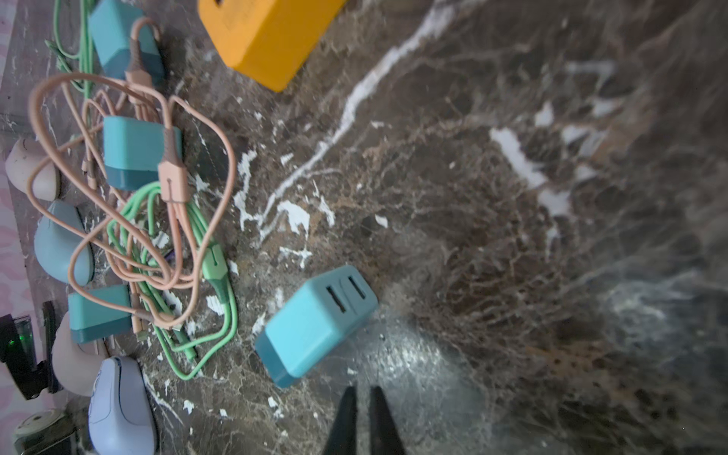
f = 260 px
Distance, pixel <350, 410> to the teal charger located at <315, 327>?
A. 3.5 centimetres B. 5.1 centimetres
A
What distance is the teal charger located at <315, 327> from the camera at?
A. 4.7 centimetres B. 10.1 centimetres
B
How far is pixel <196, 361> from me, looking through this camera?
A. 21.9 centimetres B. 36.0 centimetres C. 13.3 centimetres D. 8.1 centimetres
A
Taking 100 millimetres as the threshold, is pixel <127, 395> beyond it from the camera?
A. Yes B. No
A
